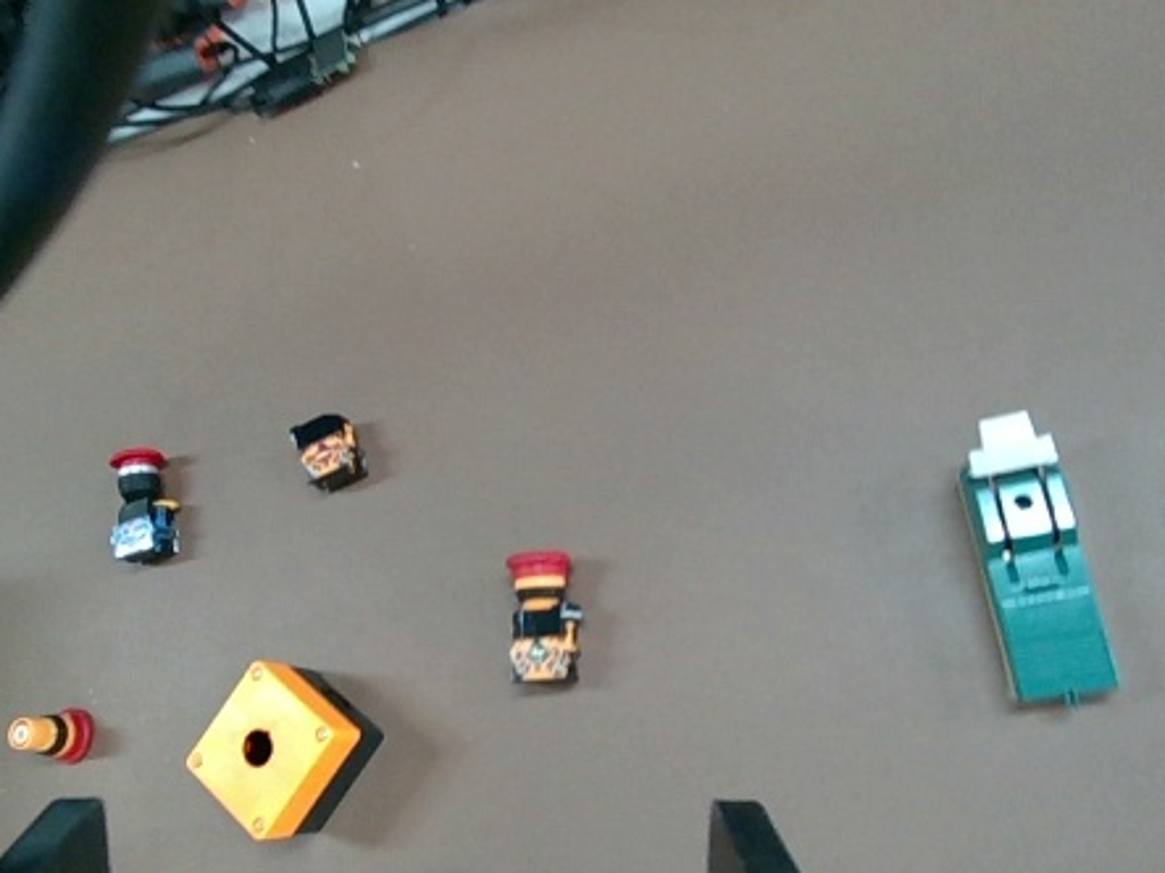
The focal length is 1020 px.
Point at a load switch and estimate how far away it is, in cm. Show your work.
Location: (1037, 585)
Opposite edges: (1002, 417), (1069, 704)
Span in the image = sqrt((1069 - 1002)**2 + (704 - 417)**2) = 295 px
Real span ~ 14.0 cm
Depth = focal length * real span / span in the image = 1020 * 14.0 / 295 = 48.4 cm
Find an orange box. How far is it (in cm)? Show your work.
Location: (282, 755)
Opposite edges: (235, 816), (325, 690)
Span in the image = sqrt((325 - 235)**2 + (816 - 690)**2) = 155 px
Real span ~ 8.8 cm
Depth = focal length * real span / span in the image = 1020 * 8.8 / 155 = 57.9 cm
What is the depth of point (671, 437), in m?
0.613
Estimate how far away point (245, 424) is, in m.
0.737
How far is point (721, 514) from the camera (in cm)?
59.0
